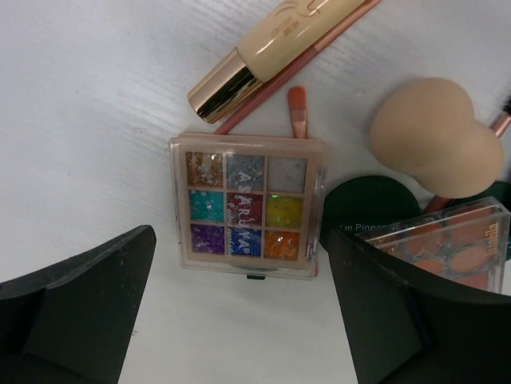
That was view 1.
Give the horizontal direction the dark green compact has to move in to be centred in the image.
Left
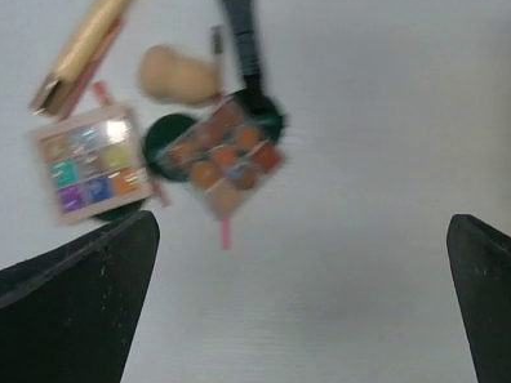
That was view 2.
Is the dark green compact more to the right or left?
Left
